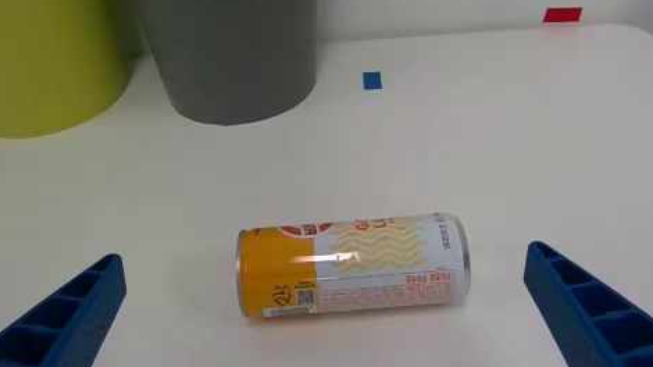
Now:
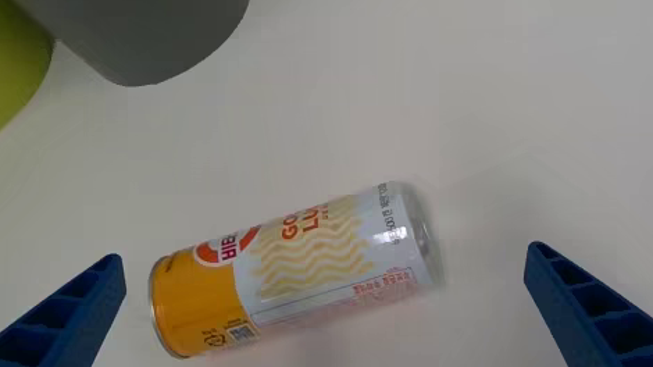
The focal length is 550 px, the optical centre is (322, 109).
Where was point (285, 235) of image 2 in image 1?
[358, 227]
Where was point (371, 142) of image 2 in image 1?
[411, 202]
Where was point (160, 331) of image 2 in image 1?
[241, 281]
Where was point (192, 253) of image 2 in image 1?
[276, 228]
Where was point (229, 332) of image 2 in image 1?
[296, 293]
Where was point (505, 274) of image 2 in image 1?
[515, 308]
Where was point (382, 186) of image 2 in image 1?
[436, 214]
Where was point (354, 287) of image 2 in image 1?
[407, 276]
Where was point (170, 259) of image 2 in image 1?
[255, 228]
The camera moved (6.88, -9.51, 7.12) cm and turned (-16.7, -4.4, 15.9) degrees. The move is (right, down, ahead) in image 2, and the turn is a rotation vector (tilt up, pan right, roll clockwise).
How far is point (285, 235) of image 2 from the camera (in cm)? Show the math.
Match in image 1: (358, 227)
Lens distortion: small
With the camera's turn undone = (358, 227) rotated by (16.7, 4.4, -15.9) degrees = (408, 47)
Disparity in y = 47 − 235 = -188 px
Pixels from centre = 47 − 109 = -62 px
Depth = (focal length × move down − pixels from centre × move ahead) ÷ disparity = (550 × (-9.51) − (-62) × 7.12) ÷ (-188) = (-5230.5 − (-441.44)) ÷ (-188) = -4789.06 ÷ (-188) = 25.5 cm
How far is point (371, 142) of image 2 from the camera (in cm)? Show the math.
Match in image 1: (411, 202)
Lens distortion: small
With the camera's turn undone = (411, 202) rotated by (16.7, 4.4, -15.9) degrees = (455, 8)
Disparity in y = 8 − 142 = -134 px
Pixels from centre = 8 − 109 = -101 px
Depth = (focal length × move down − pixels from centre × move ahead) ÷ disparity = (550 × (-9.51) − (-101) × 7.12) ÷ (-134) = (-5230.5 − (-719.12)) ÷ (-134) = -4511.38 ÷ (-134) = 33.7 cm
